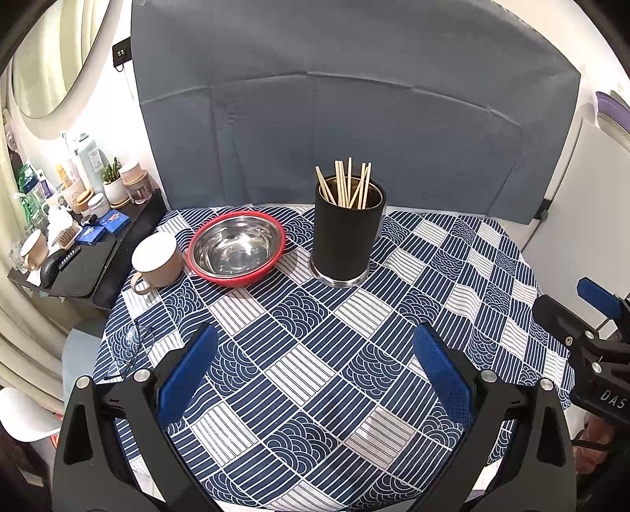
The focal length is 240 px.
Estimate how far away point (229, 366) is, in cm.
32.0
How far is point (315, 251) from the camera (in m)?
0.42
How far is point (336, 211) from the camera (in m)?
0.33
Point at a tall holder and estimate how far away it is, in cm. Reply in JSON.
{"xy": [344, 233], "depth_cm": 35.3}
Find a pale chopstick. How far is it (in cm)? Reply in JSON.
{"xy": [327, 194], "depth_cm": 37.0}
